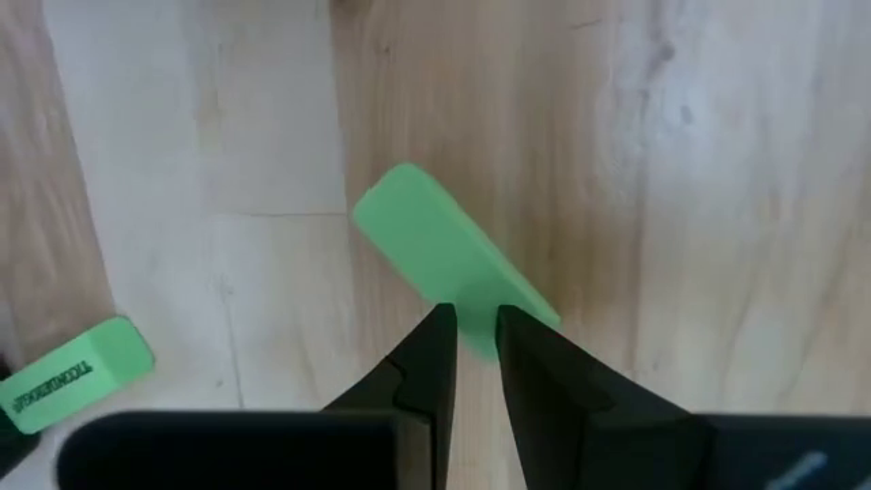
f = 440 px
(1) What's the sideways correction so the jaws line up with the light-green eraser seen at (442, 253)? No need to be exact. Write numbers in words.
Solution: left nine millimetres
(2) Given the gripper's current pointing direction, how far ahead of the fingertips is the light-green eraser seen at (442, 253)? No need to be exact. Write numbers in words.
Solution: six millimetres
